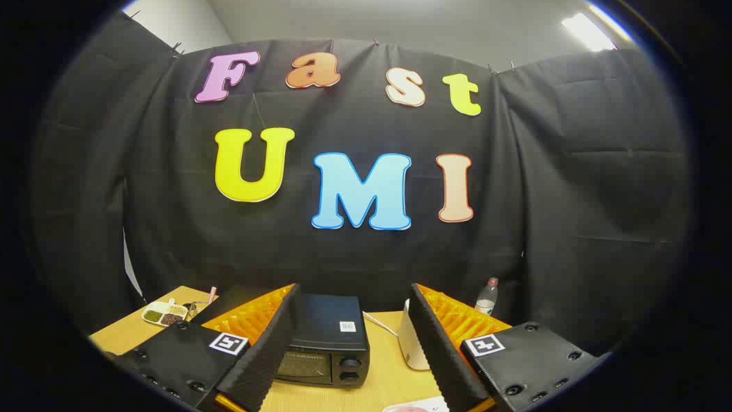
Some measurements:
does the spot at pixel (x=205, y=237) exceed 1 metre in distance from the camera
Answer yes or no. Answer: no
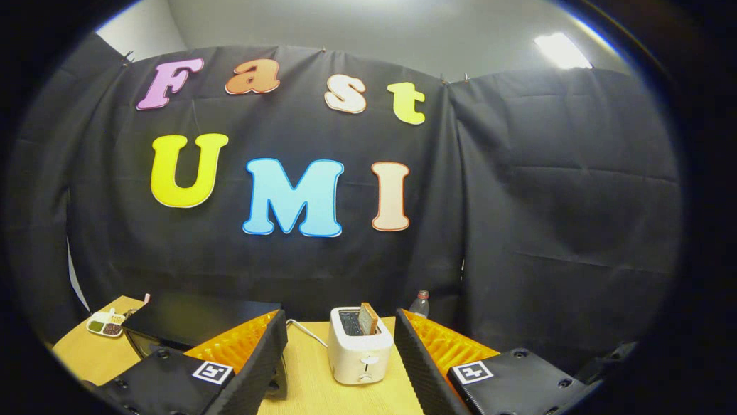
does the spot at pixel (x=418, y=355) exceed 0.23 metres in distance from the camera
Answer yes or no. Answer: no
